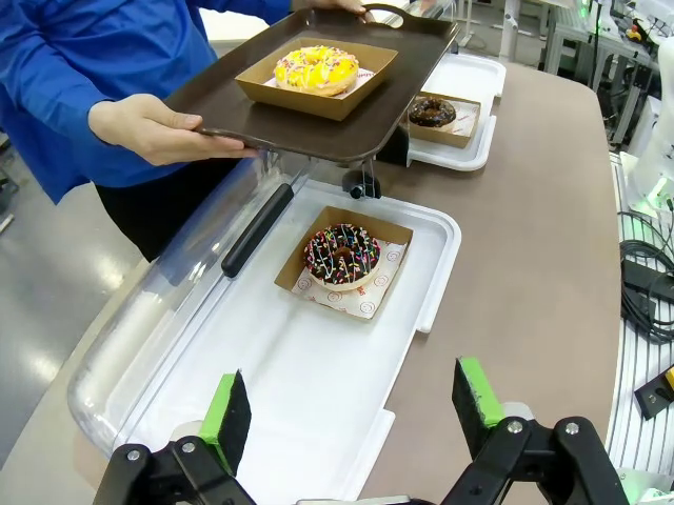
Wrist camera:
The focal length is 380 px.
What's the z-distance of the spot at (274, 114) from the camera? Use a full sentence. Looking through the camera, the spot at (274, 114) is about 40.5 centimeters away.
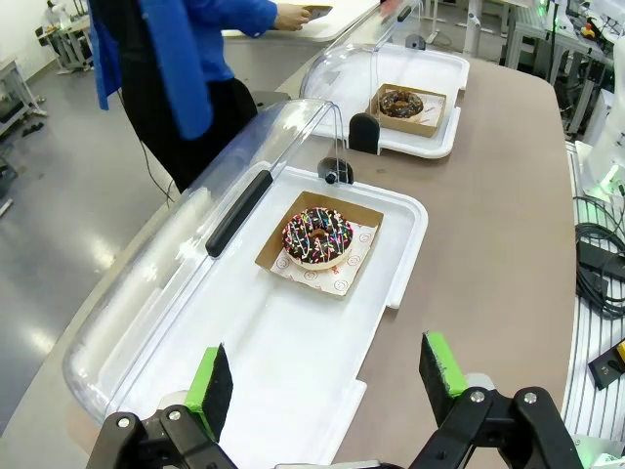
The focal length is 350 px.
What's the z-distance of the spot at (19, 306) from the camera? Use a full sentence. Looking through the camera, the spot at (19, 306) is about 155.6 centimeters away.
